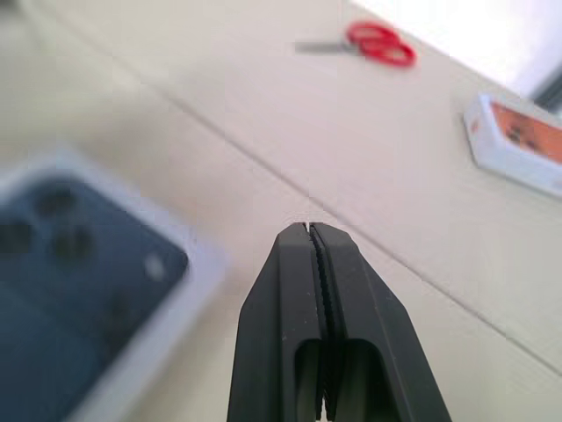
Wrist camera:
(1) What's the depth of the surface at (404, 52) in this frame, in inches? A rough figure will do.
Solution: 17 in
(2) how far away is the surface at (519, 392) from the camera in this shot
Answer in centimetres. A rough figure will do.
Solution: 20 cm
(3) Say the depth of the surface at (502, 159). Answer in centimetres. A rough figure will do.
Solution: 33 cm
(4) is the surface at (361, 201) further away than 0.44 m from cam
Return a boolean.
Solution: false
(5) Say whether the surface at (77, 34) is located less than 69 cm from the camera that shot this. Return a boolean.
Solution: true
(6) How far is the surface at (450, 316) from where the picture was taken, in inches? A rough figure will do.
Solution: 9 in
